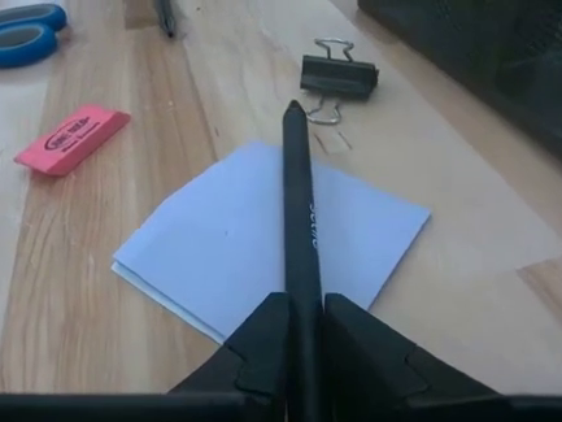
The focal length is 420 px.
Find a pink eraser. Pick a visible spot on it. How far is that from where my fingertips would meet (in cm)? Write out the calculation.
Where the fingertips would meet: pixel (306, 306), depth: about 10.9 cm
Pink eraser: pixel (59, 151), depth: about 17.4 cm
Forward = object depth - fingertip depth = 17.4 - 10.9 = 6.5 cm
Right of the fingertips: about -9.6 cm
Down from the fingertips: about -5.3 cm
Total distance = sqrt(forward^2 + right^2 + down^2) = sqrt(6.5^2 + (-9.6)^2 + (-5.3)^2) = 12.7 cm
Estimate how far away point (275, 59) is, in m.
0.226
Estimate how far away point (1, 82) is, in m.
0.235
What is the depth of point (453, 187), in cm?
15.2
